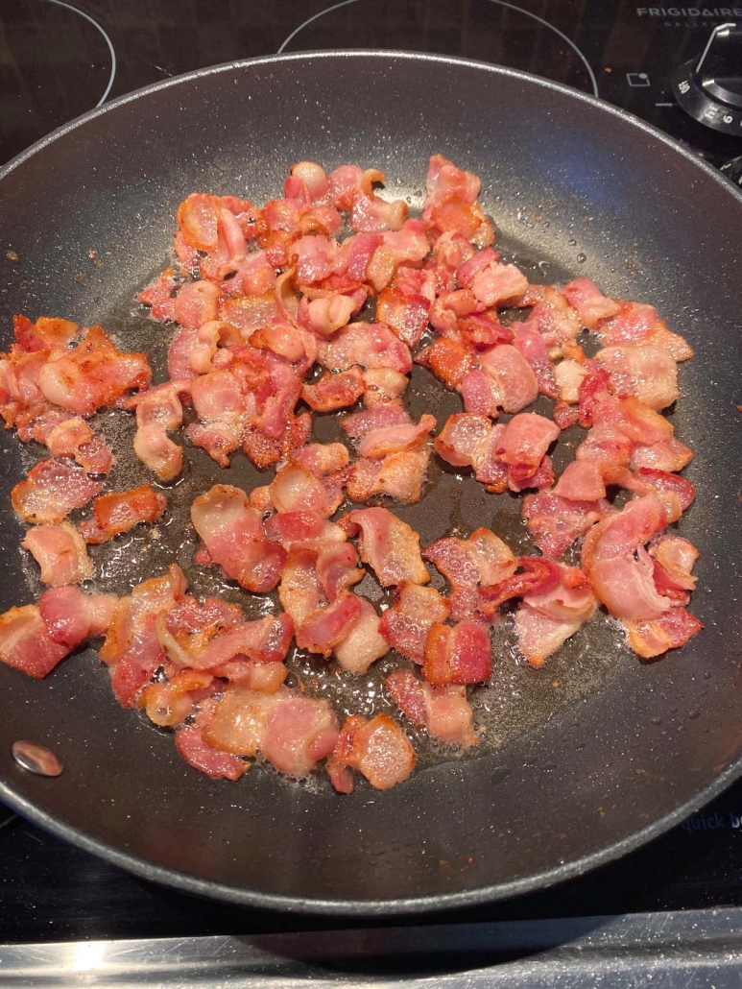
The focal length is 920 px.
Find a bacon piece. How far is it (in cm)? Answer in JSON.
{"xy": [139, 634], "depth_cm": 33.2}
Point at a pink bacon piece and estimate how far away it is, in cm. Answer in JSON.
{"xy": [236, 538], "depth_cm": 34.7}
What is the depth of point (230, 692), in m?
0.326
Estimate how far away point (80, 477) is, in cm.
37.0
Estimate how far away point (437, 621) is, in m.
0.341
